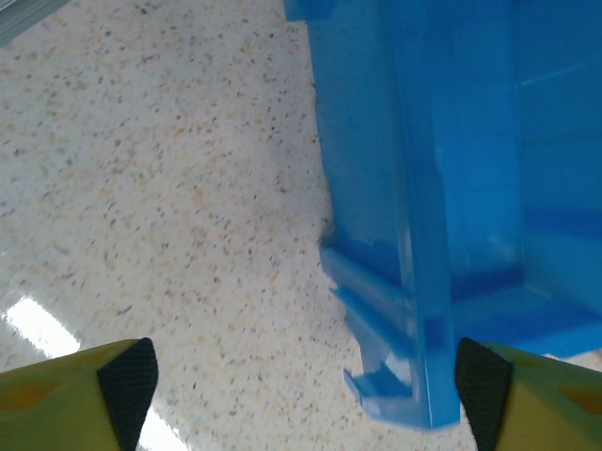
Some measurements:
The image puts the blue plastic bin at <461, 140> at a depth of 22.0 centimeters.
